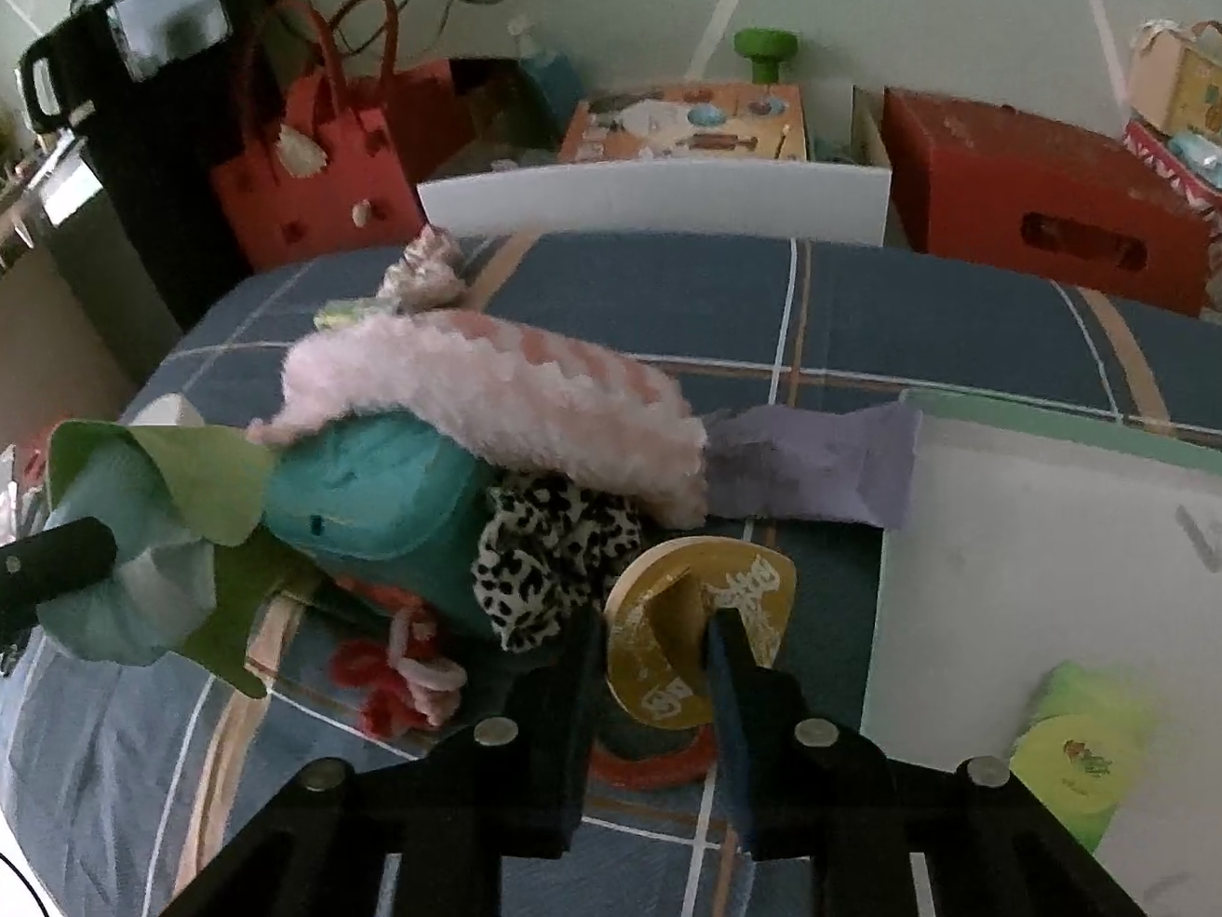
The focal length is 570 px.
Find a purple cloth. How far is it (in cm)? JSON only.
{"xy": [774, 461], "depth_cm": 20.6}
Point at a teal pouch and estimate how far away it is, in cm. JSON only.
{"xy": [382, 499], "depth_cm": 15.1}
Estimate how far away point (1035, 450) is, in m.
0.22
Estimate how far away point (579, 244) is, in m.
0.40
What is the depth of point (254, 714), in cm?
19.4
